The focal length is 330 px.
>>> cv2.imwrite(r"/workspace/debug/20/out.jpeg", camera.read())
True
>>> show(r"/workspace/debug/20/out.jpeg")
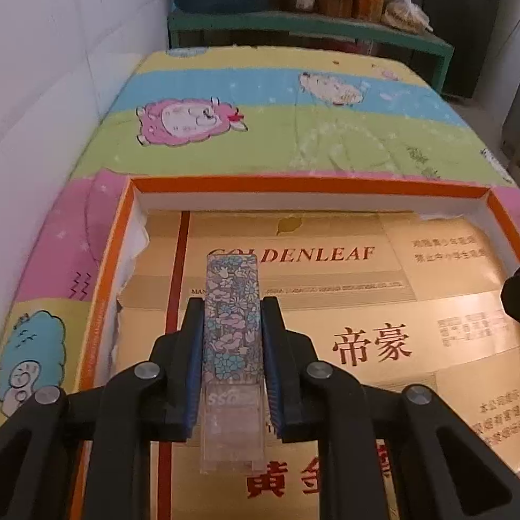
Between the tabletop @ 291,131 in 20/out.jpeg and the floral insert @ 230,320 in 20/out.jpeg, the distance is 10 inches.
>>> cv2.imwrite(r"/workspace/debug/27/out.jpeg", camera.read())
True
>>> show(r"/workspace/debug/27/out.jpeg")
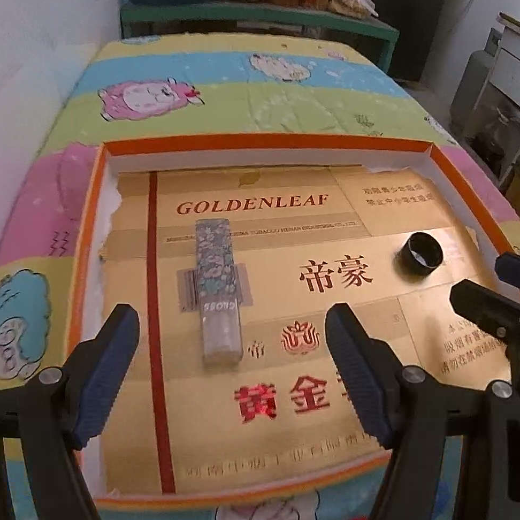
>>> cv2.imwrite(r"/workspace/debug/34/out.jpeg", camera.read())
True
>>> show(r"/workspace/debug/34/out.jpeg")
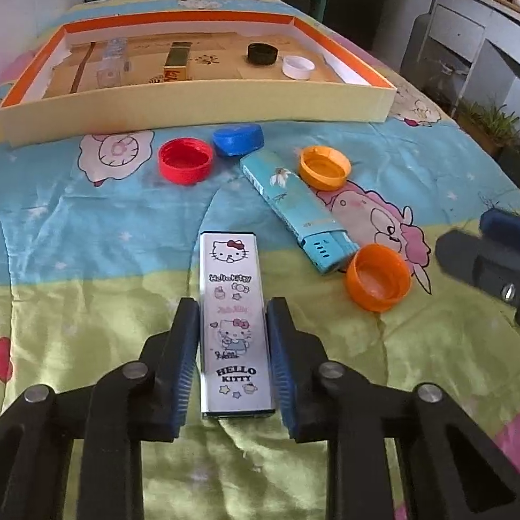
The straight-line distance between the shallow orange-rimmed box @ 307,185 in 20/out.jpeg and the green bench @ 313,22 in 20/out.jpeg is 27 inches.
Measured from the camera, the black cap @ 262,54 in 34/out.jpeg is 11 inches away.
